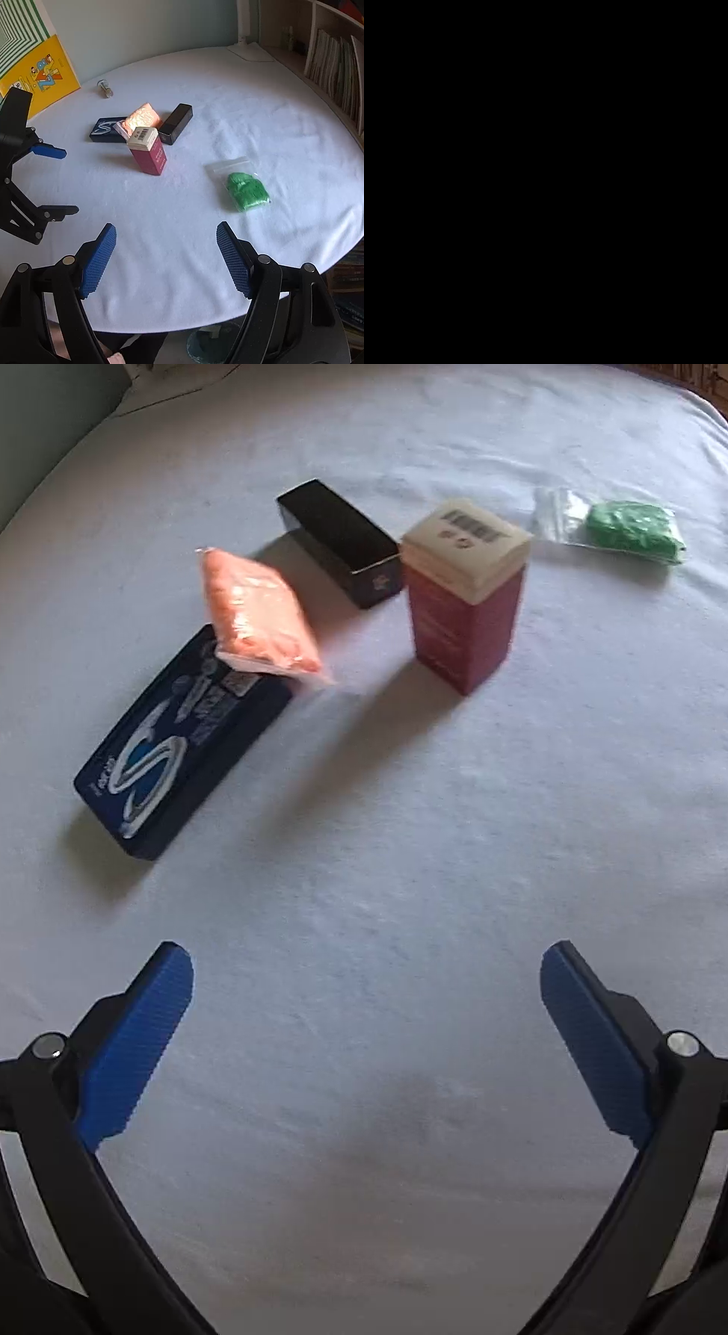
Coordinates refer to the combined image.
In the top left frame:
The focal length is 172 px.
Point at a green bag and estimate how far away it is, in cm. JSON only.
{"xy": [244, 186], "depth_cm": 19.7}
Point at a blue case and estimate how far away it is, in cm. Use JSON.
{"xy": [105, 134], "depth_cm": 28.5}
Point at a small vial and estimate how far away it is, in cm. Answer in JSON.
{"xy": [105, 88], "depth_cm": 37.7}
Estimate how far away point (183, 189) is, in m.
0.227
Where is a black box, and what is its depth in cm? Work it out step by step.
Pixel: (176, 123)
Edge pixels: (167, 117), (183, 129)
Size in pixels = √((183 - 167)² + (129 - 117)²) = 20 px
True size ≈ 3.1 cm
Depth = focal length · true size / size in pixels = 172 · 3.1 / 20 = 26.7 cm
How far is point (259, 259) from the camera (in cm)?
7.0
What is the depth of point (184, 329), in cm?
14.7
